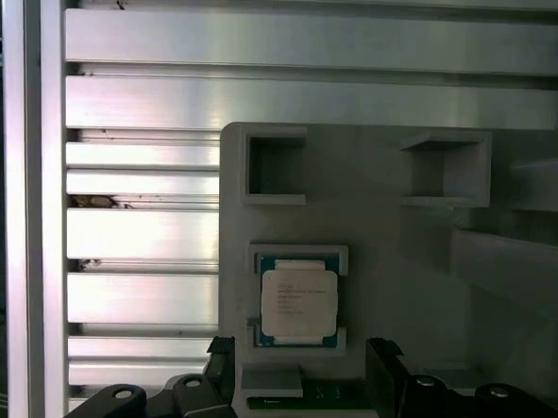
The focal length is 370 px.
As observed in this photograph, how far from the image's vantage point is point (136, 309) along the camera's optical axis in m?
0.231

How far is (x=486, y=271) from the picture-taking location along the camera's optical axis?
0.194 metres

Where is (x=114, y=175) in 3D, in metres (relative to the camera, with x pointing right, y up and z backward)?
(-0.100, 0.021, -0.226)

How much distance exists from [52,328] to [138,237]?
0.078 meters

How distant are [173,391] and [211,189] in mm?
140

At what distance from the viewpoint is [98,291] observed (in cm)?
22.9

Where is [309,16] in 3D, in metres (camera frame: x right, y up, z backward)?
(0.018, 0.117, -0.224)

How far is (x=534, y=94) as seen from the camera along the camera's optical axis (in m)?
0.229

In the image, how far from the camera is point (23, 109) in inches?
8.67

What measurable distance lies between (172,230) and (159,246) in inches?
0.51

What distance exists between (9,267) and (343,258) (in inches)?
7.91

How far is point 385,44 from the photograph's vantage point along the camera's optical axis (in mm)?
226

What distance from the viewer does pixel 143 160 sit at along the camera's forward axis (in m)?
0.226

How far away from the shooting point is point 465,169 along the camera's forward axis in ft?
0.653

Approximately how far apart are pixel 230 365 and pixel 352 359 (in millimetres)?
122

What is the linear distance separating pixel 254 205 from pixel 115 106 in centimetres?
10.3

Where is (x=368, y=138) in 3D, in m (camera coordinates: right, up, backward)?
(0.053, 0.042, -0.222)

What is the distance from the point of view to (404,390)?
0.336 feet
